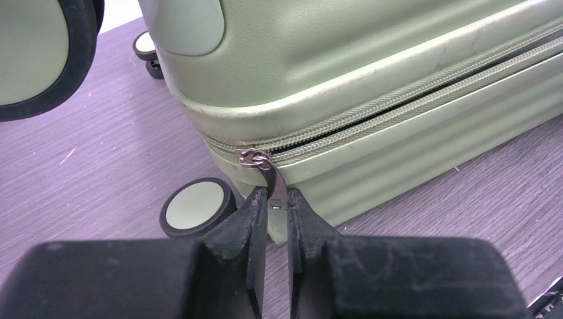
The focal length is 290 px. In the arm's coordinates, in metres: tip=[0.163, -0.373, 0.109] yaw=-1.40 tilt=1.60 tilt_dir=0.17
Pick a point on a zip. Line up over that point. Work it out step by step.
Zip: pixel (538, 46)
Spot straight below the gripper: (276, 195)
Offset right in the picture ≈ 0.140 m
Offset up in the picture ≈ 0.055 m
Picture right, in the arm's axes = (cos(yaw), sin(yaw)) = (cos(-1.40), sin(-1.40)) = (0.170, -0.985)
Picture up, in the arm's axes = (-sin(yaw), cos(yaw)) = (0.985, 0.170)
Move = offset right × picture right + offset up × picture up = 0.140 × (0.170, -0.985) + 0.055 × (0.985, 0.170) = (0.078, -0.129) m
New position = tip + move = (0.163, -0.373) + (0.078, -0.129) = (0.241, -0.502) m
Length of the move = √(0.078² + (-0.129)²) = 0.151 m
Lined up to begin with (within 0.02 m)? 0.151 ≥ 0.02, so no
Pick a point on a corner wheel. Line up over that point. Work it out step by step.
Corner wheel: pixel (200, 204)
Spot straight below the gripper: (276, 195)
Offset right in the picture ≈ -0.063 m
Offset up in the picture ≈ 0.028 m (measured in the arm's xy plane; from this camera angle, the point appears below the landing spot)
Picture right, in the arm's axes = (cos(yaw), sin(yaw)) = (cos(-1.40), sin(-1.40)) = (0.170, -0.985)
Picture up, in the arm's axes = (-sin(yaw), cos(yaw)) = (0.985, 0.170)
Move = offset right × picture right + offset up × picture up = -0.063 × (0.170, -0.985) + 0.028 × (0.985, 0.170) = (0.017, 0.067) m
New position = tip + move = (0.163, -0.373) + (0.017, 0.067) = (0.180, -0.306) m
Length of the move = √(0.017² + 0.067²) = 0.069 m
Lined up to begin with (within 0.02 m)? 0.069 ≥ 0.02, so no
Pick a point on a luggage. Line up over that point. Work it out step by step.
Luggage: pixel (374, 89)
Spot straight below the gripper: (276, 195)
Offset right in the picture ≈ 0.048 m
Offset up in the picture ≈ 0.014 m
Picture right, in the arm's axes = (cos(yaw), sin(yaw)) = (cos(-1.40), sin(-1.40)) = (0.170, -0.985)
Picture up, in the arm's axes = (-sin(yaw), cos(yaw)) = (0.985, 0.170)
Move = offset right × picture right + offset up × picture up = 0.048 × (0.170, -0.985) + 0.014 × (0.985, 0.170) = (0.022, -0.045) m
New position = tip + move = (0.163, -0.373) + (0.022, -0.045) = (0.185, -0.418) m
Length of the move = √(0.022² + (-0.045)²) = 0.050 m
Lined up to begin with (within 0.02 m)? 0.050 ≥ 0.02, so no
